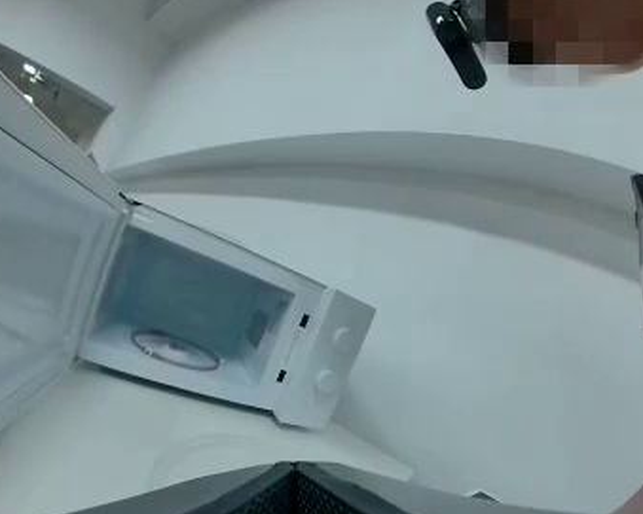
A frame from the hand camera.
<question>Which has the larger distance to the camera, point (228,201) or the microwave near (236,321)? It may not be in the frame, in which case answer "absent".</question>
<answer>point (228,201)</answer>
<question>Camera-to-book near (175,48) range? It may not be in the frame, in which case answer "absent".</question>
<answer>absent</answer>
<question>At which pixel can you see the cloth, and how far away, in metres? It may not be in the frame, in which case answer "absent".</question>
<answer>absent</answer>
